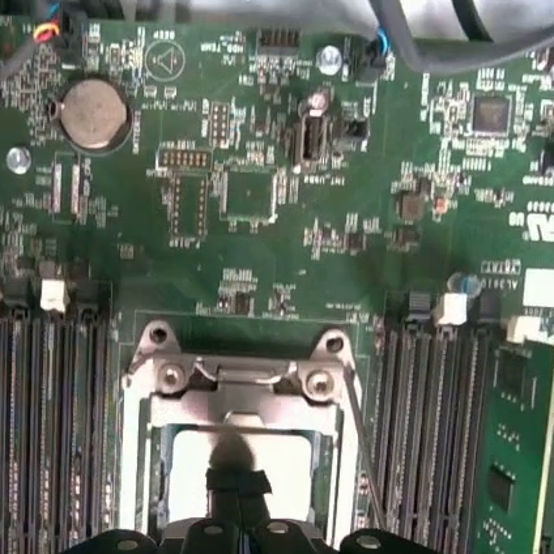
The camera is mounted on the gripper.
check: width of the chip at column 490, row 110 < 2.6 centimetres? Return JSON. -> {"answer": true}
